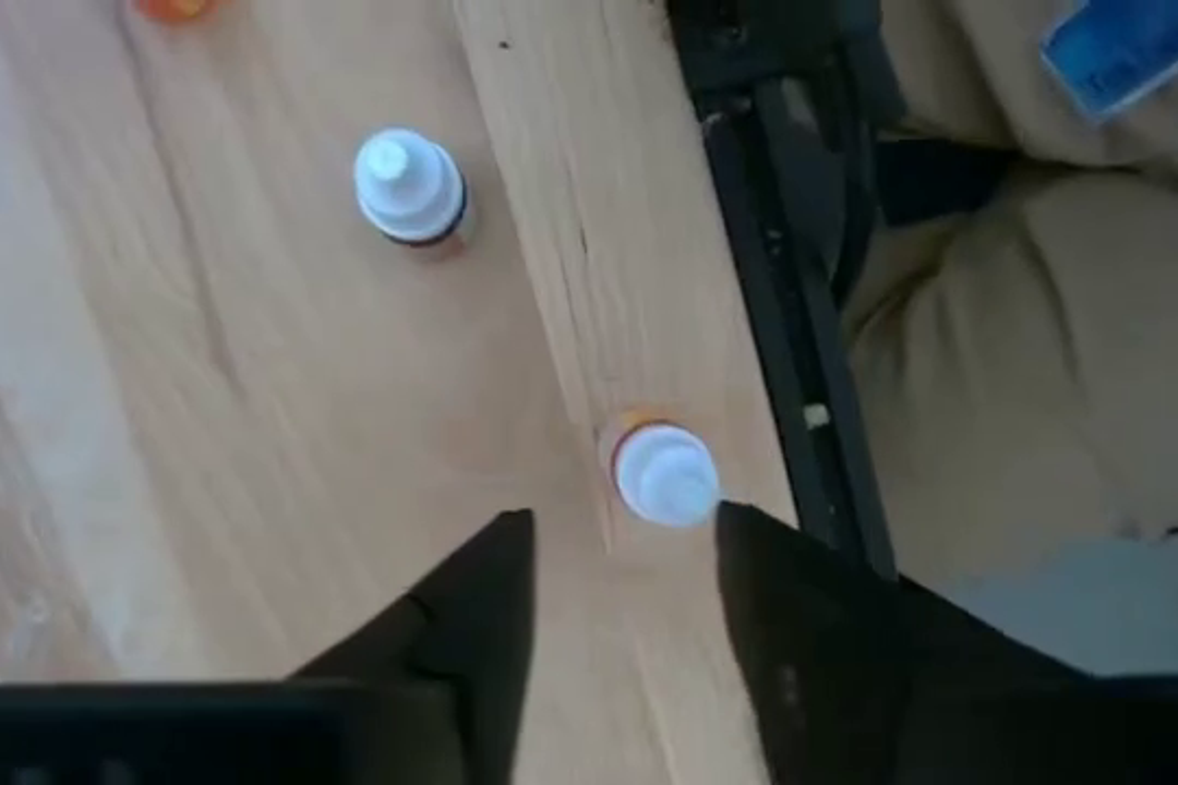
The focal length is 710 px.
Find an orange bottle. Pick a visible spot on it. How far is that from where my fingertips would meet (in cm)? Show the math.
Where the fingertips would meet: at (621, 523), depth: about 11.0 cm
Orange bottle: at (666, 472), depth: about 11.8 cm
Ahead = object depth - fingertip depth = 11.8 - 11.0 = 0.8 cm
Right of the fingertips: about 0.8 cm
Down from the fingertips: about -0.7 cm
Distance = sqrt(ahead^2 + right^2 + down^2) = sqrt(0.8^2 + 0.8^2 + (-0.7)^2) = 1.3 cm
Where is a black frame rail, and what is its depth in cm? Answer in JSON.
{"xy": [795, 347], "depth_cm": 16.2}
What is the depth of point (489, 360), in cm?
15.6
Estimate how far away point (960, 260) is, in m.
0.418
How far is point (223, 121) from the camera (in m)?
0.148
